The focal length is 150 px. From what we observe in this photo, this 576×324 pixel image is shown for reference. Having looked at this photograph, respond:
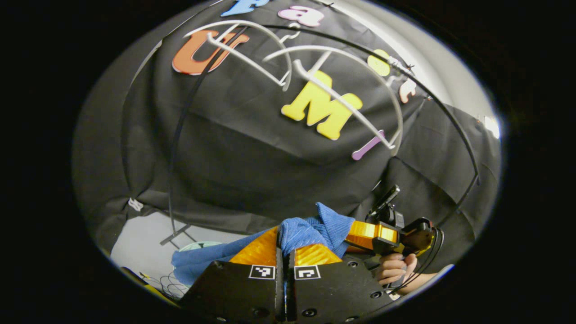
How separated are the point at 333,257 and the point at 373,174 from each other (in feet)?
3.02

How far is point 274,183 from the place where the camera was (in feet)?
2.35

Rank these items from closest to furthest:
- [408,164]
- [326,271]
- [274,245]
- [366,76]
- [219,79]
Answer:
[326,271] < [274,245] < [219,79] < [366,76] < [408,164]

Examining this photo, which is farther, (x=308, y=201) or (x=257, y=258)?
(x=308, y=201)

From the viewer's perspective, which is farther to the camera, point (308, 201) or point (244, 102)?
point (308, 201)

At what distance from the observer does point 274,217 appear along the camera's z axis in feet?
2.96

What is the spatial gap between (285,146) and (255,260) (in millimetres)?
560

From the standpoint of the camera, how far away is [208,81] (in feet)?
1.27

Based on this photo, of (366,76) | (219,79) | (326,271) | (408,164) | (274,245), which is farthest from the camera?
(408,164)

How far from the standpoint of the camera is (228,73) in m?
0.40

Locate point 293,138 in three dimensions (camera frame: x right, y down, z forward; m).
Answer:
(0.026, -0.129, 0.600)

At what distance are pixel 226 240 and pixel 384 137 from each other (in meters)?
1.26

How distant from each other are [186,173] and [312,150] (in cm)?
63.4

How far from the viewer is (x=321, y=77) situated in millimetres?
477

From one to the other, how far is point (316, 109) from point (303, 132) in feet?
0.42

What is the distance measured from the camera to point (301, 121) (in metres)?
0.57

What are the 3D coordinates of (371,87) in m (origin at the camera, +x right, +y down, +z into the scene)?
(0.432, -0.446, 0.537)

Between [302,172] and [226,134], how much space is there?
0.41 meters

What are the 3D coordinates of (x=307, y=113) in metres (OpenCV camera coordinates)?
(0.085, -0.243, 0.558)

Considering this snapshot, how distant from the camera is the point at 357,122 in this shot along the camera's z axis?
626 mm

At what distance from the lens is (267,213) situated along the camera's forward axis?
2.851ft

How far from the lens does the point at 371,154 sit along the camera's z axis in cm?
74.3
